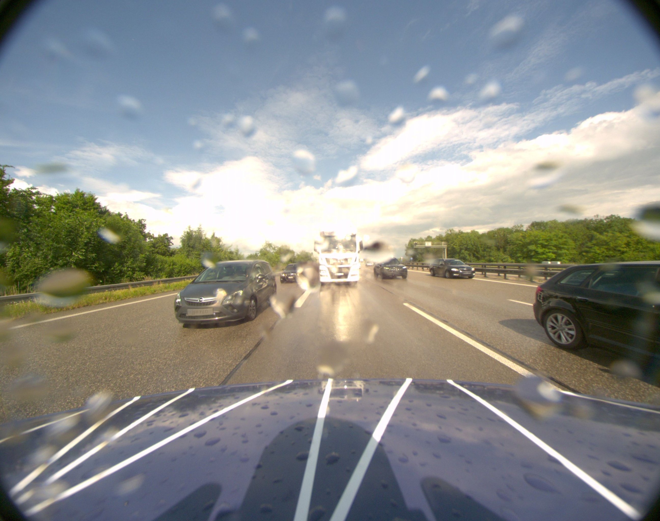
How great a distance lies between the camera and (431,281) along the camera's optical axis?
624 inches

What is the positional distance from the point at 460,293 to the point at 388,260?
31.0 ft

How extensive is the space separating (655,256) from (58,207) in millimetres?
72918

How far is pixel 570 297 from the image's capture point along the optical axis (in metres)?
3.74

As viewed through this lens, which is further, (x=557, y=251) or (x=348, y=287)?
(x=557, y=251)

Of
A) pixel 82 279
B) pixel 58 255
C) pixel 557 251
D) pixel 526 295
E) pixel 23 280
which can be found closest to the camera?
pixel 526 295

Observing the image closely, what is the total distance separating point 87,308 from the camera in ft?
31.4

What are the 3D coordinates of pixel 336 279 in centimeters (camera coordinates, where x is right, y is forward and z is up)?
(31, 1430, -102)

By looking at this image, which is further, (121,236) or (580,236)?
(580,236)

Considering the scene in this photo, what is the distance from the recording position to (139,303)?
10696 mm

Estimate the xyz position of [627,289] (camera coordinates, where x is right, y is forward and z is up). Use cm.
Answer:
(395, 309, -35)

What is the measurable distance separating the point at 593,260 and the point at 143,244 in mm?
67696

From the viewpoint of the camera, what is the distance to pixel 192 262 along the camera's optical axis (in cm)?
2306

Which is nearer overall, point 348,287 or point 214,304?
point 214,304

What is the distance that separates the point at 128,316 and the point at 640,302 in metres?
12.0

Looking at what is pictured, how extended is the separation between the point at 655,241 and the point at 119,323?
70.0 meters

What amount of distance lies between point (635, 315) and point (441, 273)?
15.5 m

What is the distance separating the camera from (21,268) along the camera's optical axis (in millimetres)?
10962

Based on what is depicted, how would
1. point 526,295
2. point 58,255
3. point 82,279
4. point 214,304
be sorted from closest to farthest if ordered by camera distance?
point 526,295 → point 214,304 → point 58,255 → point 82,279

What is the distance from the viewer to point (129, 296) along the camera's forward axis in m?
11.8

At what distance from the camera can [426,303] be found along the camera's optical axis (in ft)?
27.8

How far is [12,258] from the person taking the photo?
10.8m

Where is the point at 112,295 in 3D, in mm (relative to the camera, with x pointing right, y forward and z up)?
(-10473, 11098, -1575)
